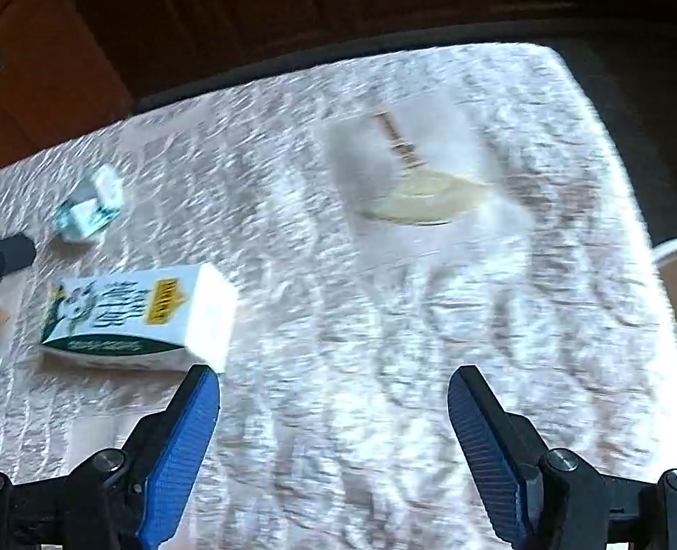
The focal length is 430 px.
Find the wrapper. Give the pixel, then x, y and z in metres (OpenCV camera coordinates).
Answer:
[88,208], at (-0.192, -0.050, 0.292)

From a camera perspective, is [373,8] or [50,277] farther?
[373,8]

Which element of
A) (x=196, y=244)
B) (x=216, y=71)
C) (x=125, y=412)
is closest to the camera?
(x=125, y=412)

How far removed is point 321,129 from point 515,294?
0.183 meters

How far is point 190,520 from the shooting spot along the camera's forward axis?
0.176m

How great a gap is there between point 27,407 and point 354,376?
0.772ft

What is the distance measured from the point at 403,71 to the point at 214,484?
314 mm

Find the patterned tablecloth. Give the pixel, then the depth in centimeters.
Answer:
(394, 328), 20.8 centimeters

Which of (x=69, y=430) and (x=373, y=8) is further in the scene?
(x=373, y=8)

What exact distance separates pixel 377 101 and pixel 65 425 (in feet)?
1.024

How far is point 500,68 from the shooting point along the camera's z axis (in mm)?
293

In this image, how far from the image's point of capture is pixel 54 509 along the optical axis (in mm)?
61

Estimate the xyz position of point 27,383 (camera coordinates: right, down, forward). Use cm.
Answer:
(-22.7, 8.1, 25.1)

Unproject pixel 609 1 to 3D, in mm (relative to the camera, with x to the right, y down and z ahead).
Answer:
(876, -864, 981)

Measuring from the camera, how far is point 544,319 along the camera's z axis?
184 millimetres

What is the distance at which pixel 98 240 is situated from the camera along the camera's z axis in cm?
30.8

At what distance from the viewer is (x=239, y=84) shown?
134.8cm

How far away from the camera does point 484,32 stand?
116.1 centimetres

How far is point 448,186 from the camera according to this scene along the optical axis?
24.5cm
